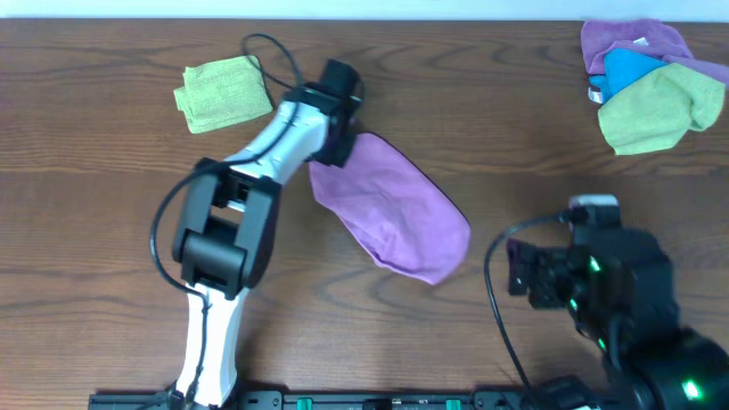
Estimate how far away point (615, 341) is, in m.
0.475
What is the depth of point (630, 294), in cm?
43.7
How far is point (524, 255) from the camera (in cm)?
57.6
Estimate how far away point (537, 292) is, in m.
0.572
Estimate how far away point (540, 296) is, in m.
0.575
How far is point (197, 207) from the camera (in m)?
0.539
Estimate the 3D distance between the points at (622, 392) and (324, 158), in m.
0.577
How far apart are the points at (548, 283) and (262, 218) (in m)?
0.316
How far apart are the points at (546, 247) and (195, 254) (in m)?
0.381
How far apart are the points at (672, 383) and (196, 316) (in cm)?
47.5
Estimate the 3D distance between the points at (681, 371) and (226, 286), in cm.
42.7
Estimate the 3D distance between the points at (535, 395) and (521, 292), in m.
0.189
